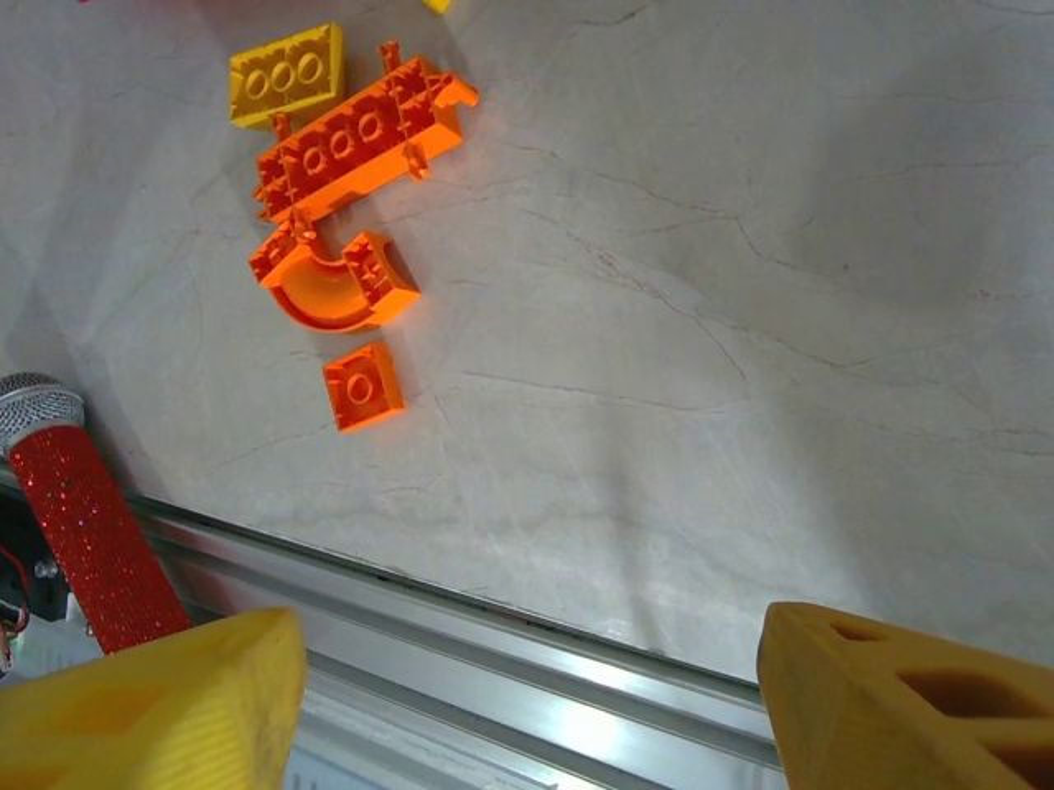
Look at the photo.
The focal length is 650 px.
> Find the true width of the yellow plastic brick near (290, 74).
I'd say 3.6 centimeters.
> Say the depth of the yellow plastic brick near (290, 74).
Estimated at 29.0 centimeters.
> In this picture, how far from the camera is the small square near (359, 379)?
Maybe 28.5 centimeters.
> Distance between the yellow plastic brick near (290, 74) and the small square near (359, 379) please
roughly 14.2 centimeters
